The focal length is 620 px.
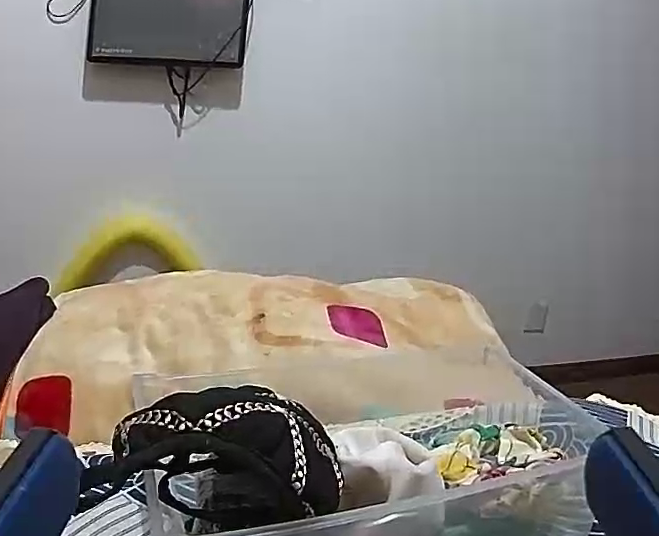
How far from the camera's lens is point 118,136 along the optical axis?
150.3cm

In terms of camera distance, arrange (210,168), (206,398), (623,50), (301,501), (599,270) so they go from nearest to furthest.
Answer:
1. (301,501)
2. (206,398)
3. (210,168)
4. (623,50)
5. (599,270)

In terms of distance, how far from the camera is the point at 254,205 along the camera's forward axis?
1.650 m

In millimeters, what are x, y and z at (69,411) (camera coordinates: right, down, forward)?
(-299, 166, 651)

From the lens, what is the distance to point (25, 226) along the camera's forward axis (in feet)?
4.914

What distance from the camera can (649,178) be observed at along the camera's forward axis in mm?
1985

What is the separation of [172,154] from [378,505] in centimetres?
142.3

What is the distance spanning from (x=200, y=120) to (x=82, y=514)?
1337 mm

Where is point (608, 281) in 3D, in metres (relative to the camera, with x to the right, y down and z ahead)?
(1.004, 0.051, 2.058)

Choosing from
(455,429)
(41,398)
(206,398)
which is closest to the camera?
(206,398)

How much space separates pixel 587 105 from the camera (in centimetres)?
183.6

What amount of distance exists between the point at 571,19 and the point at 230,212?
4.003 ft

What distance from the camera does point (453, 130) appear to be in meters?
1.736

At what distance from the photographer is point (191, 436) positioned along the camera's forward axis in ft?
0.785

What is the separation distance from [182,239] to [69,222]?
31.2cm

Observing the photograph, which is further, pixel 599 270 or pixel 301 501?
pixel 599 270

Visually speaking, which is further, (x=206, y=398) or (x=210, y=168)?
(x=210, y=168)

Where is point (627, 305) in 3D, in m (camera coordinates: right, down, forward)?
(1.117, 0.143, 2.118)

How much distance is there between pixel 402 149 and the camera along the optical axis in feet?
5.622

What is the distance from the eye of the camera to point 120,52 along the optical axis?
1375 millimetres

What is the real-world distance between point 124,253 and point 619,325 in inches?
68.91

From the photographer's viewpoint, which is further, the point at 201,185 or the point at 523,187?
the point at 523,187

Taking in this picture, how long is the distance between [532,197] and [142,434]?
1.799 meters
